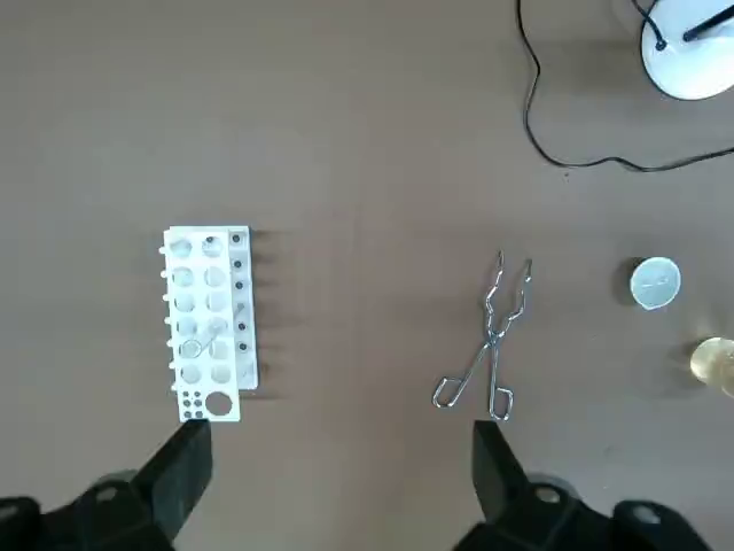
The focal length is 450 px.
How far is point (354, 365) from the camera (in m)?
0.606
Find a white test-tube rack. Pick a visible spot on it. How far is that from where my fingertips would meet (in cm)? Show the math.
Where the fingertips would meet: at (345, 426), depth ≈ 15.6 cm
White test-tube rack: at (210, 321), depth ≈ 49.2 cm
Forward = object depth - fingertip depth = 49.2 - 15.6 = 33.6 cm
Right of the fingertips ≈ -16.7 cm
Down from the fingertips ≈ -0.6 cm
Total distance = sqrt(forward^2 + right^2 + down^2) = sqrt(33.6^2 + (-16.7)^2 + (-0.6)^2) = 37.5 cm
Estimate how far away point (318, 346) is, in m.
0.600
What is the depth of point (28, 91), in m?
0.534
